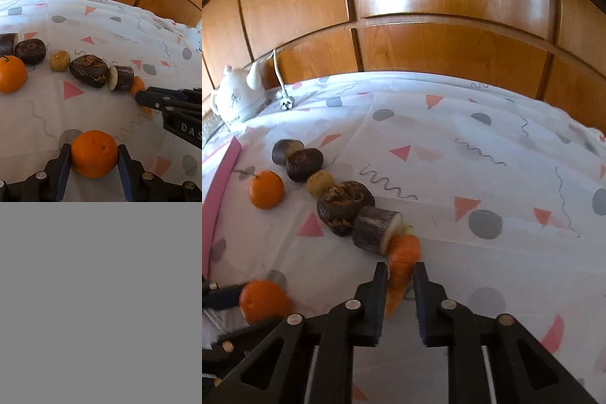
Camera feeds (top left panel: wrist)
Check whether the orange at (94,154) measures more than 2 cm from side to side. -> yes
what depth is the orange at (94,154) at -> 9.6 cm.
